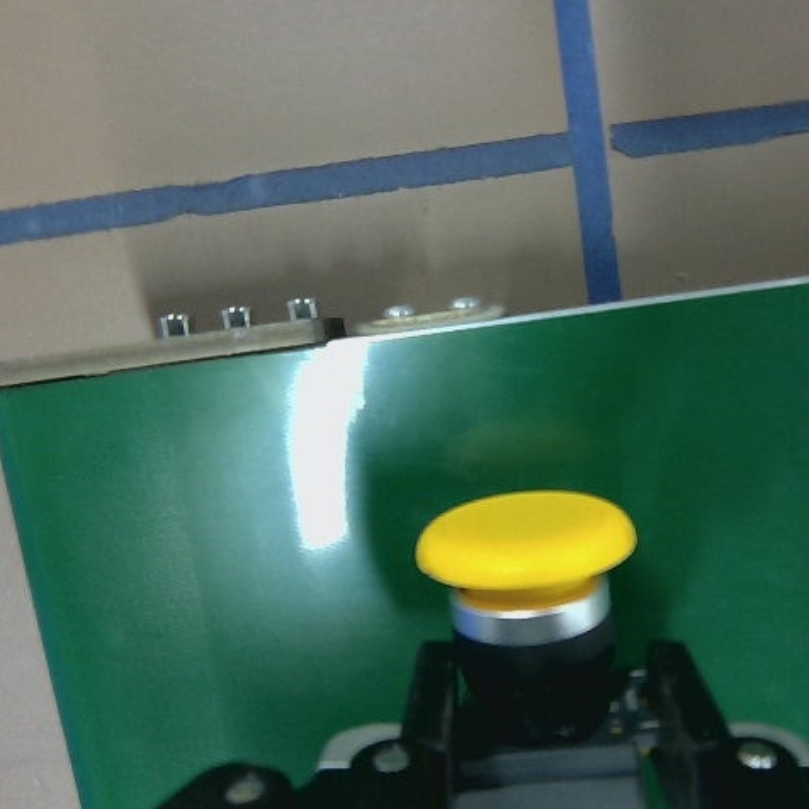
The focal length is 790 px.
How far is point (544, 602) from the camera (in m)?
0.136
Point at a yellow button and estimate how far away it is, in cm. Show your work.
Position in the image: (522, 541)
Endpoints: (420, 542), (634, 542)
Span in pixels = 634 - 420 = 214 px
Physical span ≈ 4.0 cm
Distance from the camera = focal length × physical span / span in pixels = 790 × 4.0 / 214 = 14.8 cm
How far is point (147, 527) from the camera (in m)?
0.177
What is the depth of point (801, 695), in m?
0.182
